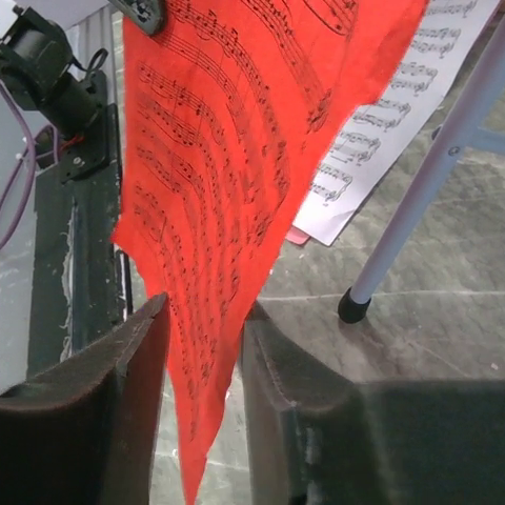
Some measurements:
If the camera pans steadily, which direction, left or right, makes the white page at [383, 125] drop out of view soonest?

Left

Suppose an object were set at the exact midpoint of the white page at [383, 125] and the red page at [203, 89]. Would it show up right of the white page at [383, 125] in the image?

No

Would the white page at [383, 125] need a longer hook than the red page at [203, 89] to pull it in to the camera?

Yes

